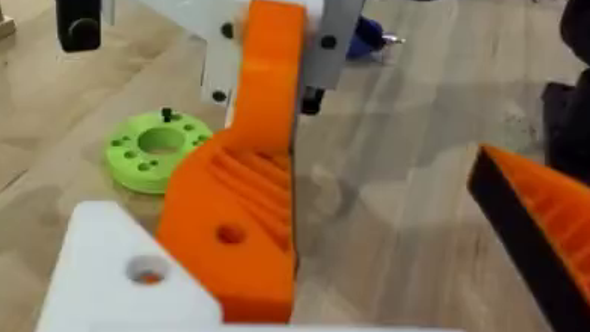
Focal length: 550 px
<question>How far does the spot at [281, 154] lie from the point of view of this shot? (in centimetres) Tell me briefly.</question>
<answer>Measured from the camera, the spot at [281, 154] is 18.0 cm away.</answer>
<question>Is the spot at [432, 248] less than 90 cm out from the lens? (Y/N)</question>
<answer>Y</answer>
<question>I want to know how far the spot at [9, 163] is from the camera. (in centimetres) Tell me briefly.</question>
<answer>The distance from the camera to the spot at [9, 163] is 42.0 cm.</answer>
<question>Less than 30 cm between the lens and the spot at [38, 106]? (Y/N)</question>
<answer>N</answer>
